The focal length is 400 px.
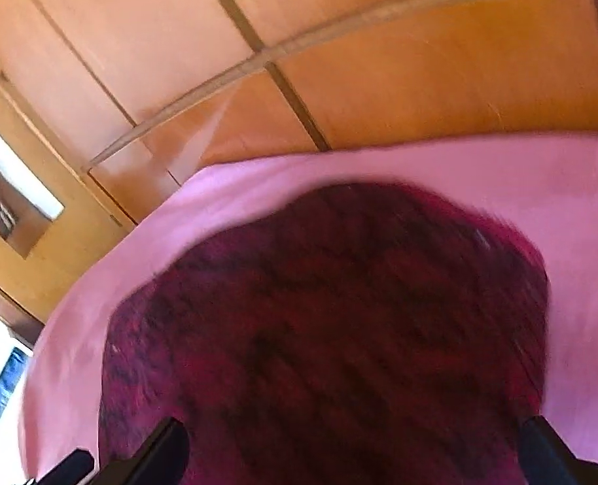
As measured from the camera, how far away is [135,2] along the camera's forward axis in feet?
1.533

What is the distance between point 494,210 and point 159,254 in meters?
0.453

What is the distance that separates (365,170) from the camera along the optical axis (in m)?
0.404

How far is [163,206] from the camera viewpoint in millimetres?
688

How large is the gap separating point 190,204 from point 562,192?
513 millimetres

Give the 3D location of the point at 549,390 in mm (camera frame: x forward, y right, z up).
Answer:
(170, 131, -74)

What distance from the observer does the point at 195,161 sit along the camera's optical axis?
2.329 feet

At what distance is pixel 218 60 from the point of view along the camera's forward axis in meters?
0.502

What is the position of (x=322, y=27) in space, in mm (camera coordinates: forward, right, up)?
(403, 18, 243)

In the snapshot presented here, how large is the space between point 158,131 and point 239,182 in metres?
0.252

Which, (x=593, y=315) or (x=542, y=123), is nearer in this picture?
(x=593, y=315)

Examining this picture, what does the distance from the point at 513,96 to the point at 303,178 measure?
0.822ft

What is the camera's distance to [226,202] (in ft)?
1.756

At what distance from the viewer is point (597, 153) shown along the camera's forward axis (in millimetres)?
248

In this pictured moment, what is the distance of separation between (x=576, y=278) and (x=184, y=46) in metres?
0.540

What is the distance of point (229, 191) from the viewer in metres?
0.557

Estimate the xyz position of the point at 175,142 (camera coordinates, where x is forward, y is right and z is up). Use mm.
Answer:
(693, -224, 185)

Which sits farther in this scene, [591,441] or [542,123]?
[542,123]

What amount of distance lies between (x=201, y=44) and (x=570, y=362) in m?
0.542

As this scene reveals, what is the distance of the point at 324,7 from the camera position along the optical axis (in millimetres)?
381
